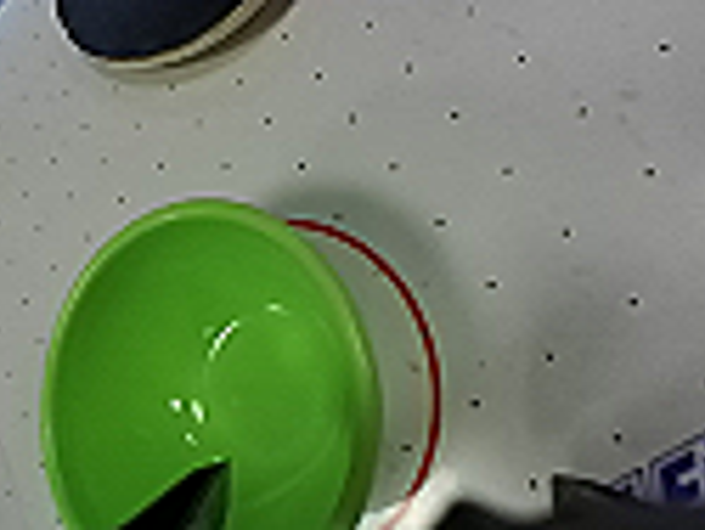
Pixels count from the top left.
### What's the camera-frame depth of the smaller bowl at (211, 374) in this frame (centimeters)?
18.4

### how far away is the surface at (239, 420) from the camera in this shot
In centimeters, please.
17.9

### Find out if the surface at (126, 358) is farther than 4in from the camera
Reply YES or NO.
YES

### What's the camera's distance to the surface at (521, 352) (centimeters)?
15.2

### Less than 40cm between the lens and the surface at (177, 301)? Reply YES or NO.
YES

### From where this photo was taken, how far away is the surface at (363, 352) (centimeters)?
11.8

